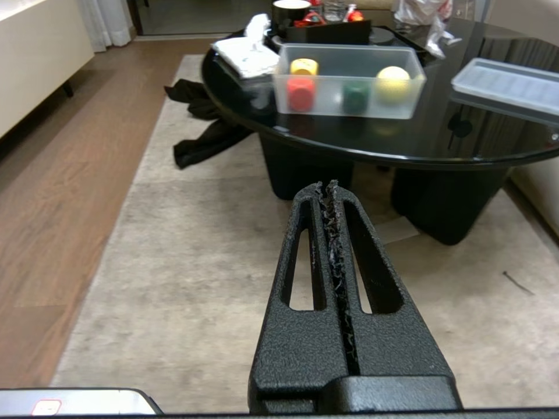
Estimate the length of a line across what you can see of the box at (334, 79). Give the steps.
Real size ≈ 25.2 cm
Edge pixels: (273, 76), (424, 84)
Apparent size = sqrt((424 - 273)^2 + (84 - 76)^2) = 151 px
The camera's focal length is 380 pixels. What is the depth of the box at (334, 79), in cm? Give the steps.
Depth = focal length * real size / apparent size = 380 * 25.2 / 151 = 63.4 cm
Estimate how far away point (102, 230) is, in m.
1.071
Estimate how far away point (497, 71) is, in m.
0.832
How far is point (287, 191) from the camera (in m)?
1.118
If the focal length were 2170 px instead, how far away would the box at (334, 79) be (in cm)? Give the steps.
Depth = focal length * real size / apparent size = 2170 * 25.2 / 151 = 362.1 cm
